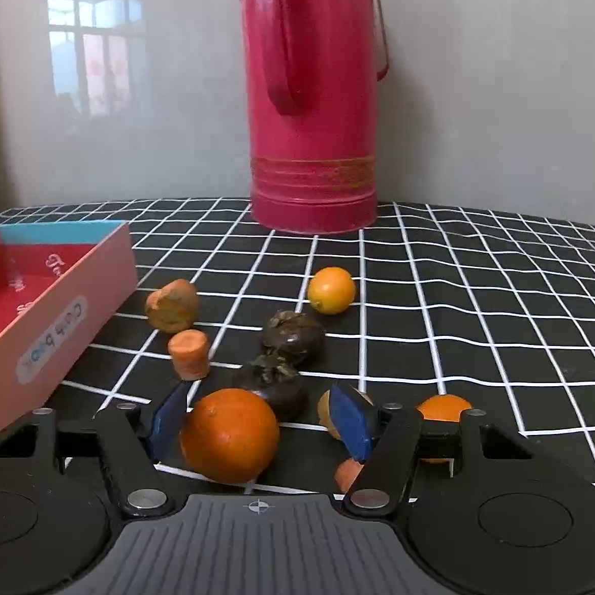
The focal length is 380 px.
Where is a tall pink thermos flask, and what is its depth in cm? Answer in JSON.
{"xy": [313, 94], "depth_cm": 31.2}
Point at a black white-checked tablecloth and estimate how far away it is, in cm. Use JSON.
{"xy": [488, 302], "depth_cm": 25.9}
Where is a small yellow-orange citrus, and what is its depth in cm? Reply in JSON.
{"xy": [331, 290], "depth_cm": 24.6}
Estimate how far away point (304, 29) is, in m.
0.277
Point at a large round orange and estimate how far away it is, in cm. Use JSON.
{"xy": [229, 435], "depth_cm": 13.6}
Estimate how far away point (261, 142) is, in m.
0.367
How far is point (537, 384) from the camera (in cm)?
18.1
